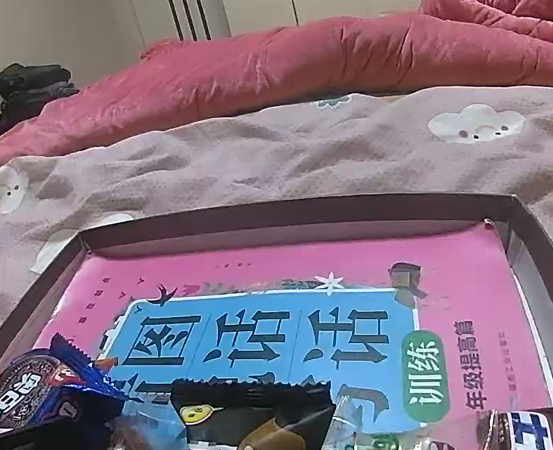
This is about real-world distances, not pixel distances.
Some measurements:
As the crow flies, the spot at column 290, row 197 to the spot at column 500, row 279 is 0.156 meters.
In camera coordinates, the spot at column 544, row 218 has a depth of 0.246 meters.
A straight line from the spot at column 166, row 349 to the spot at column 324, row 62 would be 0.542 meters long.
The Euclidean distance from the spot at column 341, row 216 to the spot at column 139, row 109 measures 0.478 meters.
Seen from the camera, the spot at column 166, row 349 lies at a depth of 0.213 meters.
